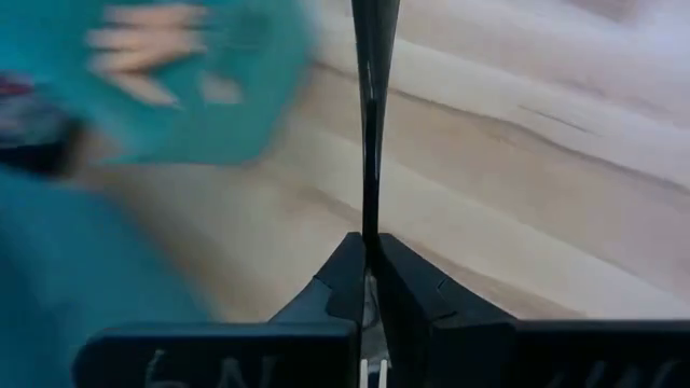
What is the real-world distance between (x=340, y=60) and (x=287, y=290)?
184 millimetres

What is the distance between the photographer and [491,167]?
0.754ft

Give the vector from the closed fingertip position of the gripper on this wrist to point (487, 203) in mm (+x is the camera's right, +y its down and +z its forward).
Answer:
(83, -12, 120)

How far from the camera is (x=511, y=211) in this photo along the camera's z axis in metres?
0.224

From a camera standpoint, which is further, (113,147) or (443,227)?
(113,147)

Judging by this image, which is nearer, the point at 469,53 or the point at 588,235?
the point at 588,235

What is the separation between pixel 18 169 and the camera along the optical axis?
14.96 inches

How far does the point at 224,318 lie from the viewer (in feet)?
0.970

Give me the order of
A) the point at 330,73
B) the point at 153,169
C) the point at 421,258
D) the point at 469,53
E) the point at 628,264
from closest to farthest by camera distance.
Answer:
the point at 421,258
the point at 628,264
the point at 469,53
the point at 330,73
the point at 153,169

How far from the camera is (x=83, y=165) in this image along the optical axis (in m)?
0.374

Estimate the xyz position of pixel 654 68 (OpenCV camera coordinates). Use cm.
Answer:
(18.0, -7.2, 20.2)

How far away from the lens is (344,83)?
271mm

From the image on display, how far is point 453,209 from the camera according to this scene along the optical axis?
0.236 m

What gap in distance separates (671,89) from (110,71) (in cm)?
44.6

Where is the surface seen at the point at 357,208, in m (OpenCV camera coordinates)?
(0.010, 0.011, 0.261)

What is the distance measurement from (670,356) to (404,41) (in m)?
0.255

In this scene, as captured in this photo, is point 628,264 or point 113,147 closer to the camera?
point 628,264

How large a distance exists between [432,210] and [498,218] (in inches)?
1.64

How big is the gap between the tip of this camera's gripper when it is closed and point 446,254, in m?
0.141

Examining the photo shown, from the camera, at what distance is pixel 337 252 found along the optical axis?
91mm

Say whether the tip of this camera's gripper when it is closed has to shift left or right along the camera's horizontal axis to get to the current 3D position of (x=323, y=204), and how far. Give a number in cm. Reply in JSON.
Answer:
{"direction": "left", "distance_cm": 2.5}

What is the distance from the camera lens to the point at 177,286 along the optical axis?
0.303 metres

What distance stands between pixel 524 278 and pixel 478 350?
0.199m

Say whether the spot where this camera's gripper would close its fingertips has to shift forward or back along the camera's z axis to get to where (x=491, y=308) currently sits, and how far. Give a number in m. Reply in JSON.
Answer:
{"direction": "back", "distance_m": 0.045}

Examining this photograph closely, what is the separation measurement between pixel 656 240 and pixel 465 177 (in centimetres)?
10.9

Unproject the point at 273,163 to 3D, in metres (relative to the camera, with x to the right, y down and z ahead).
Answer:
(-0.057, -0.025, 0.289)

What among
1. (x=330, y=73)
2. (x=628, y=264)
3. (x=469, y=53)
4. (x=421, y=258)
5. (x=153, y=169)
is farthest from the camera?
(x=153, y=169)
